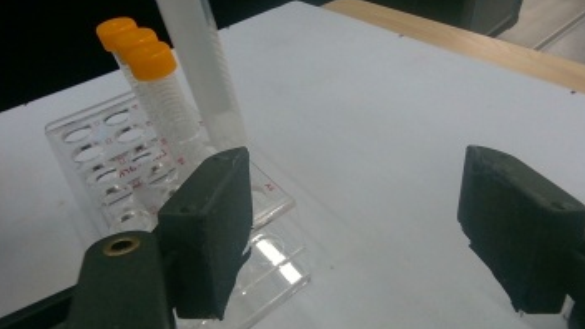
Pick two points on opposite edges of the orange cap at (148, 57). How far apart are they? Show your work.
Physical span ≈ 1.7 cm
Endpoints: (143, 46), (159, 78)
Span in the image = √((159 - 143)² + (78 - 46)²) = 36 px
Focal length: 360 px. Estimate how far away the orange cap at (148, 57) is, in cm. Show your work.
Distance from the camera = focal length × physical span / span in the image = 360 × 1.7 / 36 = 17.0 cm
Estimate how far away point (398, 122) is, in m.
0.319
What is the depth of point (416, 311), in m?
0.197
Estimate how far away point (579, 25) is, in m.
1.965
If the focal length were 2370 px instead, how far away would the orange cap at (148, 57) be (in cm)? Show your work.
Distance from the camera = focal length × physical span / span in the image = 2370 × 1.7 / 36 = 111.9 cm
